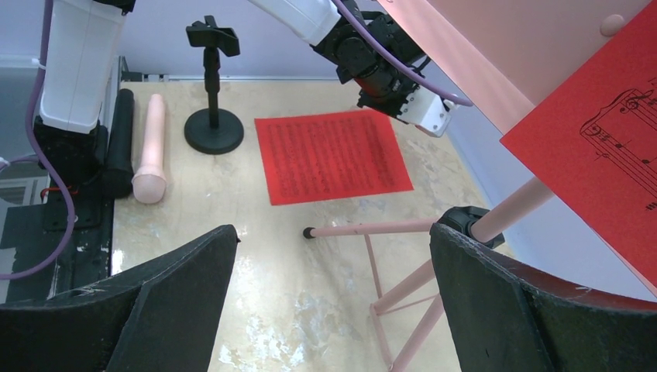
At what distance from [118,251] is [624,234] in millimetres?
573

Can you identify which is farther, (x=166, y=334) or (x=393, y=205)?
(x=393, y=205)

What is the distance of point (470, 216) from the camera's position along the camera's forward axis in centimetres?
31.3

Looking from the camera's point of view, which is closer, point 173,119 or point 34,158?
point 34,158

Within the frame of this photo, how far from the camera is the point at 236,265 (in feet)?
1.730

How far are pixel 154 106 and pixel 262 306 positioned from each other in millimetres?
416

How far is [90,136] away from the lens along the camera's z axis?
45.1 cm

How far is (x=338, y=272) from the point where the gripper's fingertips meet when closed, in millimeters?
428

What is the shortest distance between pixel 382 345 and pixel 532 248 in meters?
0.382

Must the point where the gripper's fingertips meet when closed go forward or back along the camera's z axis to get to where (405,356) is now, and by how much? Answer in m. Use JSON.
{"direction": "forward", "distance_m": 0.206}

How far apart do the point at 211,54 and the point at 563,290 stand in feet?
1.771

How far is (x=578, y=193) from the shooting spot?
5.96 inches

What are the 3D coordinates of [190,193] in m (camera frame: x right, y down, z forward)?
(-0.246, 0.005, 0.574)

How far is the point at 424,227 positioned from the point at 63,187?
19.89 inches

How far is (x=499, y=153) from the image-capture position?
73.2 centimetres

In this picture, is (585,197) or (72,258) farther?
(72,258)

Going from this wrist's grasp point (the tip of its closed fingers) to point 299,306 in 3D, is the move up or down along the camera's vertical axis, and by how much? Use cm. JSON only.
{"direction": "down", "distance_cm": 15.2}

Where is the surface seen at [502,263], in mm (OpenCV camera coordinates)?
(48, 21, 96)

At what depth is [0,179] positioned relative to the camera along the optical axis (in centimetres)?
50.3

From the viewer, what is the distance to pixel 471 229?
29.8 centimetres

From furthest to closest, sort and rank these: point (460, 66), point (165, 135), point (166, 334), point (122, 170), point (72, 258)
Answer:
1. point (165, 135)
2. point (122, 170)
3. point (72, 258)
4. point (460, 66)
5. point (166, 334)

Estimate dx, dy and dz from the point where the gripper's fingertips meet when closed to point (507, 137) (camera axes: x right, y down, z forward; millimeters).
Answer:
(87, -52, 16)

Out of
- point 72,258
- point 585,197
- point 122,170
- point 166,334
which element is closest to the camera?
point 166,334

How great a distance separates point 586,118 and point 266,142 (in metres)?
0.585

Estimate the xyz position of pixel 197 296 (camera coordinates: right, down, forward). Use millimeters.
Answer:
(-44, 34, 106)

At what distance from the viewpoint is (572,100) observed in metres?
0.149

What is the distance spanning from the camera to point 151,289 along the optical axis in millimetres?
81
